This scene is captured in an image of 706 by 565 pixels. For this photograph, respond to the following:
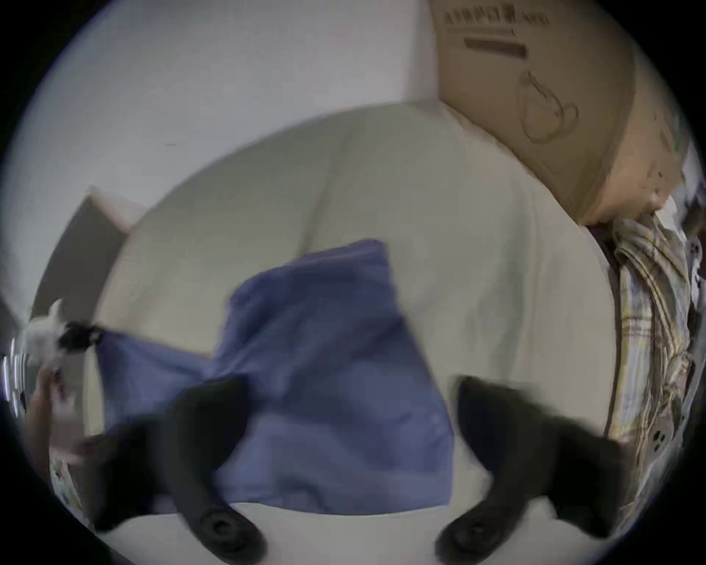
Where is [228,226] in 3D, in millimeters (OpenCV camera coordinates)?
(-180, -82, 261)

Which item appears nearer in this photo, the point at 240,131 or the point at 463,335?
the point at 463,335

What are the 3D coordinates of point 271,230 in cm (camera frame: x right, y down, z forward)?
(-9.6, -6.2, 23.1)

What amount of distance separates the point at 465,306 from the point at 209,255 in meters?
0.306

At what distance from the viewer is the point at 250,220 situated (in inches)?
9.95

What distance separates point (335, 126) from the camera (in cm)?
35.9

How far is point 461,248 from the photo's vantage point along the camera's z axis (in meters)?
0.171

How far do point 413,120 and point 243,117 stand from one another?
0.526 m

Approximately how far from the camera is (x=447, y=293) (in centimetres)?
15.6

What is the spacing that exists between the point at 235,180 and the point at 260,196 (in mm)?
134

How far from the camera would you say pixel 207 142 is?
1.626ft

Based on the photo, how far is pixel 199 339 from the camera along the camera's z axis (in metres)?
0.182

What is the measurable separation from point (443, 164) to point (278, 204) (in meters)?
0.226

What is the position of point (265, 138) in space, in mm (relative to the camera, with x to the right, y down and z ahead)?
(-230, -380, 431)

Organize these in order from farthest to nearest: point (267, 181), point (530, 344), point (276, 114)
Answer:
1. point (276, 114)
2. point (267, 181)
3. point (530, 344)

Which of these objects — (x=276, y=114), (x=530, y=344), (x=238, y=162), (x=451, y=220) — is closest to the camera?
(x=530, y=344)

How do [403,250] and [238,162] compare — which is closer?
[403,250]

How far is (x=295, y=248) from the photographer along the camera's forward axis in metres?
0.209

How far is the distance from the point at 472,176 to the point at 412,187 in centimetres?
8.5

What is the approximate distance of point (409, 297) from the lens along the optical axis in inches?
6.34

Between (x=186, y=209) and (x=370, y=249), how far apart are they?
1.423 feet

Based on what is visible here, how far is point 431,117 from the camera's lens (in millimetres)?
318

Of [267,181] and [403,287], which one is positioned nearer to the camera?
[403,287]
